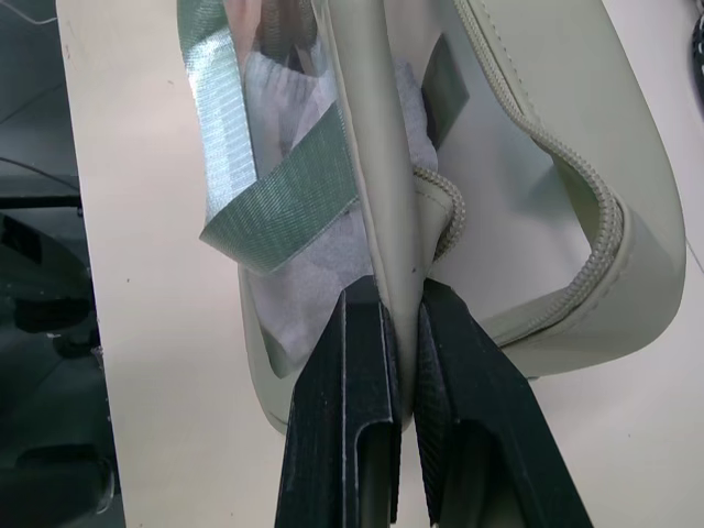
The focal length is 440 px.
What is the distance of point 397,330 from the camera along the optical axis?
7.4 centimetres

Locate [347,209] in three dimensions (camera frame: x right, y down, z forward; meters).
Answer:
(0.000, -0.015, 0.123)

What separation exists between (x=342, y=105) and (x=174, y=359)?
168mm

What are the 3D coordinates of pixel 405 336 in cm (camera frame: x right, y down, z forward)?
(1.0, 1.2, 7.4)

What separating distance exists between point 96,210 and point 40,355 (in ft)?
2.526

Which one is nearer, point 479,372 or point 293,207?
point 479,372

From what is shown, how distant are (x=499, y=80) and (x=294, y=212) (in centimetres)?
6.3

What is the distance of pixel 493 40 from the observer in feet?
0.340

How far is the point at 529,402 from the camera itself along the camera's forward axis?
62mm

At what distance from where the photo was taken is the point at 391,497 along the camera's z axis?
2.56 inches

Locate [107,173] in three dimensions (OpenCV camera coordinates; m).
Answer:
(-0.127, -0.048, 0.229)

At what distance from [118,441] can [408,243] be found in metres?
0.182

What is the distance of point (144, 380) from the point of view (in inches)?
7.91

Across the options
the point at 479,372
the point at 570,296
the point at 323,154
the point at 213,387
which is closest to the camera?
the point at 479,372

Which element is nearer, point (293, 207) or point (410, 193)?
point (410, 193)

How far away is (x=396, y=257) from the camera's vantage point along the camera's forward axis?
0.074m

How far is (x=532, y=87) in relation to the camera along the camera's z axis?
105mm

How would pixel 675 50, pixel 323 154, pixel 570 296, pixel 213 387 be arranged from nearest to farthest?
1. pixel 570 296
2. pixel 323 154
3. pixel 213 387
4. pixel 675 50

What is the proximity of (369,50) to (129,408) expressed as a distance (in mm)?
188

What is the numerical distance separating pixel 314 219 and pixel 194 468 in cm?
14.1

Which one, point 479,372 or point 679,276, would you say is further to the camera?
point 679,276

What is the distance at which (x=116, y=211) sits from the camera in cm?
22.3

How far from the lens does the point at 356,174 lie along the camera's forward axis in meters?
0.079
